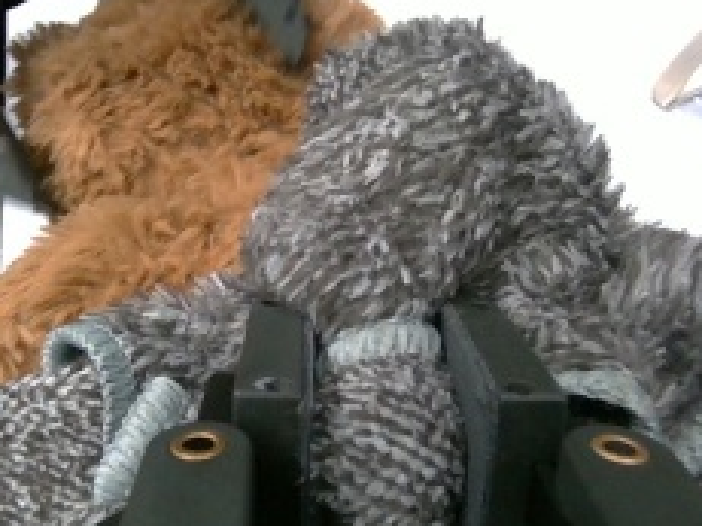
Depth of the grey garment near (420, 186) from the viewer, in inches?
3.7 inches.

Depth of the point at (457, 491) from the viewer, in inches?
3.2 inches.

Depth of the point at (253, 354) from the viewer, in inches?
3.2 inches.

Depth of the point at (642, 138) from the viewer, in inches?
11.0 inches.

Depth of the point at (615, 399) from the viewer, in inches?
3.5 inches.

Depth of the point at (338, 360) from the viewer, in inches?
3.5 inches.

